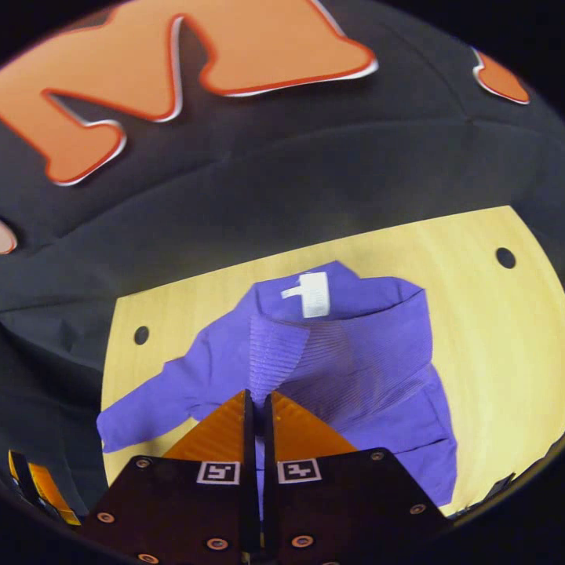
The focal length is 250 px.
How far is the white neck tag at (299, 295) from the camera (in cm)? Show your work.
True size ≈ 8.6 cm
Opposite edges: (283, 297), (329, 294)
Apparent size = √((329 - 283)² + (297 - 294)²) = 46 px
Distance = focal length × true size / apparent size = 250 × 8.6 / 46 = 46.7 cm
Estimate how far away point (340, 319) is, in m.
0.41
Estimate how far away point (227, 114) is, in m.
0.18
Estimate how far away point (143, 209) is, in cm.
31.0
